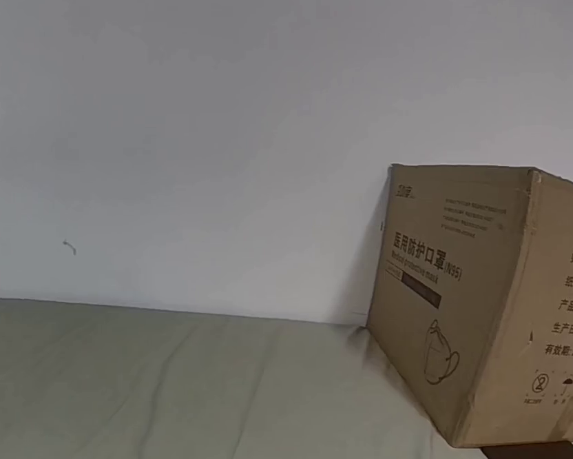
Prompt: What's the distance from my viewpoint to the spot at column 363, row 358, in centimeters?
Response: I'd say 93.6 cm.

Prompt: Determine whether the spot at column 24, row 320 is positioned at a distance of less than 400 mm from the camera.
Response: No.

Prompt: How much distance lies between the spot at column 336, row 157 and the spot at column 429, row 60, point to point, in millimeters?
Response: About 433 mm apart.

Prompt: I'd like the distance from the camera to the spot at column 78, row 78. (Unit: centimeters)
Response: 98.8 cm from the camera.

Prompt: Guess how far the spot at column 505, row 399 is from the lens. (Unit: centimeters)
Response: Estimated at 59.4 cm.

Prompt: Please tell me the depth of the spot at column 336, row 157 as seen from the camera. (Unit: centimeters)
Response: The spot at column 336, row 157 sits about 111.8 cm away.

